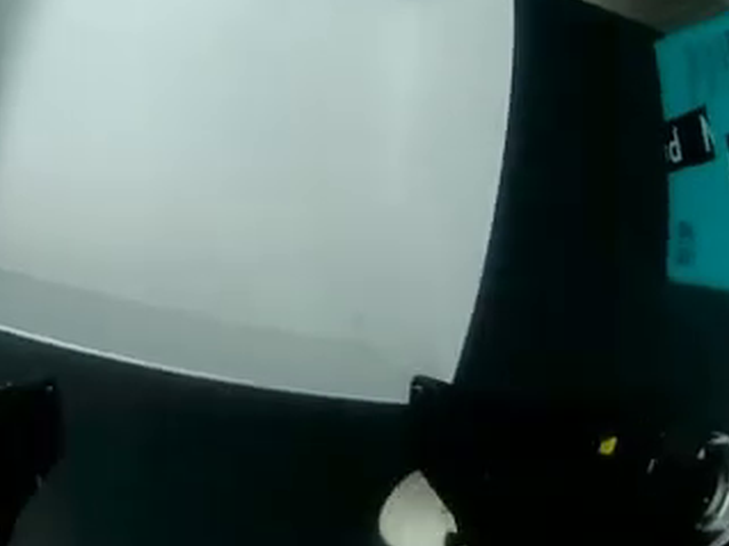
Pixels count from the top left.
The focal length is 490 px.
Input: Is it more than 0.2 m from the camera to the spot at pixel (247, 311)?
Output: Yes.
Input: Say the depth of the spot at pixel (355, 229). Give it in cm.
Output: 37 cm.
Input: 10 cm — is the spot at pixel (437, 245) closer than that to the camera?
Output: No.
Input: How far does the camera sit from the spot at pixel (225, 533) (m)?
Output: 0.37 m.
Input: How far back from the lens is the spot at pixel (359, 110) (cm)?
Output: 36 cm.
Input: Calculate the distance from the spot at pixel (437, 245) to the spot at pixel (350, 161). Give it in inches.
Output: 4 in.
